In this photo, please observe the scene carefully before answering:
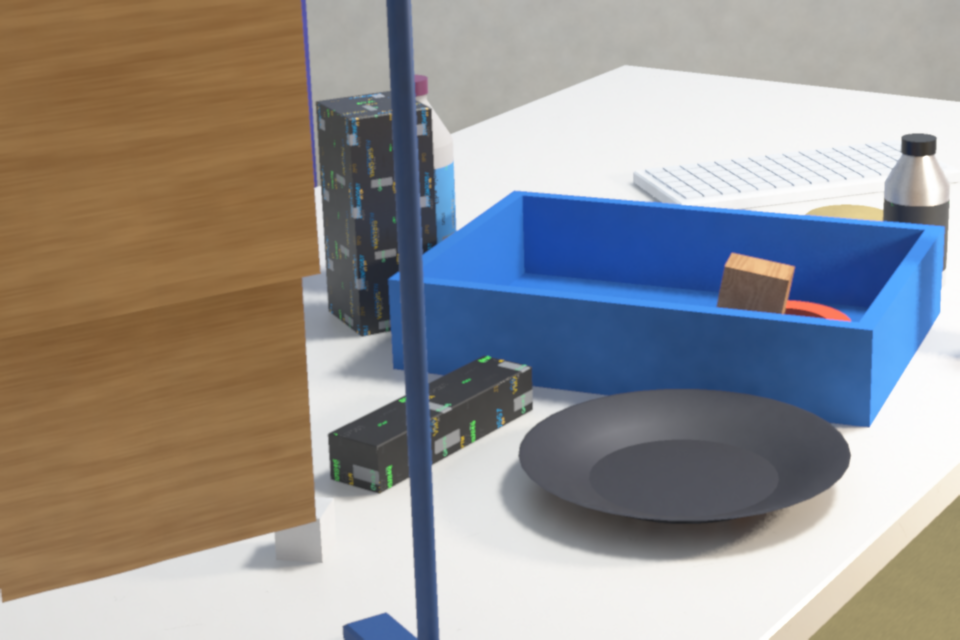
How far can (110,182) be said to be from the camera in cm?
95.3

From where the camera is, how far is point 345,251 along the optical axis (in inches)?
66.57

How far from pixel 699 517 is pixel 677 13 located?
3.109 meters

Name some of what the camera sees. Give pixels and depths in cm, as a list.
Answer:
- block (309,536): 129.6 cm

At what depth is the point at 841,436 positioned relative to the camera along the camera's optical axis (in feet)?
4.607

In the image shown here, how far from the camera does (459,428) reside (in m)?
1.458

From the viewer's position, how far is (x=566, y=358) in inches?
61.29

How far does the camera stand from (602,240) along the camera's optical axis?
1.788 metres

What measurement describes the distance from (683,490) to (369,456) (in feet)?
0.700

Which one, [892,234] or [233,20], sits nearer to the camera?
[233,20]

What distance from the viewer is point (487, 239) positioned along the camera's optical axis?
1740mm

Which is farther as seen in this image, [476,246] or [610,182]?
[610,182]

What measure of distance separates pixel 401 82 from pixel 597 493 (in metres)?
0.442

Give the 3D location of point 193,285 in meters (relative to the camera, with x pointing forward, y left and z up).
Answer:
(0.988, 0.138, 0.017)

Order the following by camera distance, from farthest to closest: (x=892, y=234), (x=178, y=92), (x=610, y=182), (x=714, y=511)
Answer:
(x=610, y=182) > (x=892, y=234) > (x=714, y=511) > (x=178, y=92)

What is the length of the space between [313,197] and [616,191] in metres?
1.091

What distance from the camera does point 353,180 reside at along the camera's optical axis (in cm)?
164.8

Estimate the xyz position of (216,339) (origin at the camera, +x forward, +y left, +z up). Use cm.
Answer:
(102.9, 13.2, -1.0)
